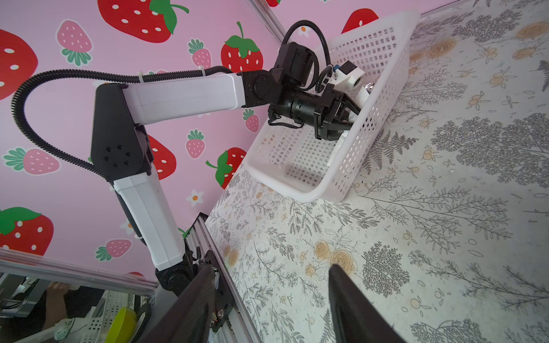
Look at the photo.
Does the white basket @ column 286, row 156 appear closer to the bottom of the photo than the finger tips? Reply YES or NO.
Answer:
NO.
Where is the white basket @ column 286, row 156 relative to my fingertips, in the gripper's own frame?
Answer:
Right by 4.7 centimetres, down by 12.2 centimetres, forward by 41.4 centimetres.
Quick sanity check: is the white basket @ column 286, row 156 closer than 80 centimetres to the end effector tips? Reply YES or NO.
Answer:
YES.
